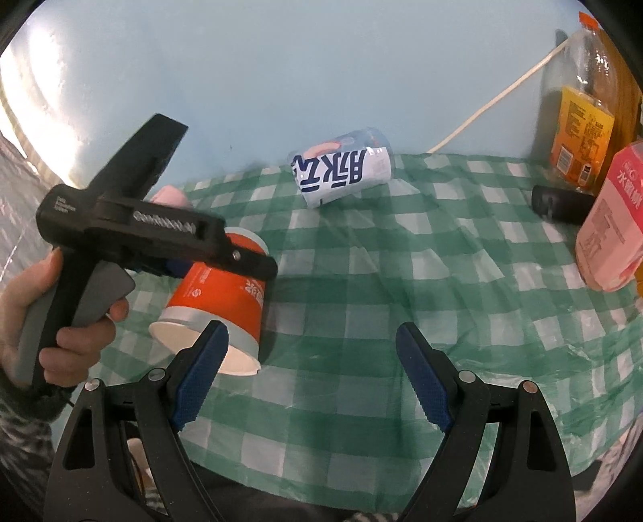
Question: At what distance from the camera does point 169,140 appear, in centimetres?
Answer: Estimated at 12.4 centimetres.

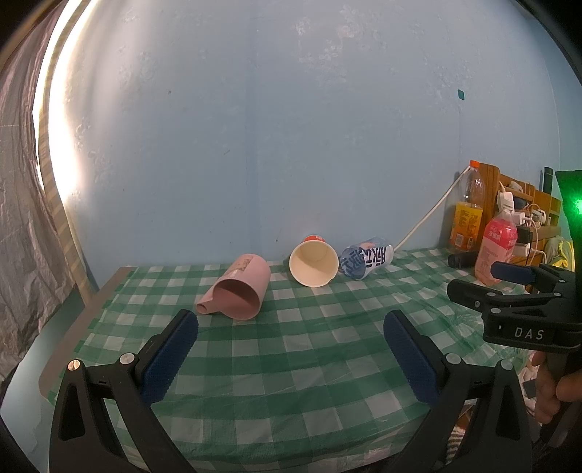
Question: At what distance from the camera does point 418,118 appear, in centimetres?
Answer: Estimated at 41.2 centimetres.

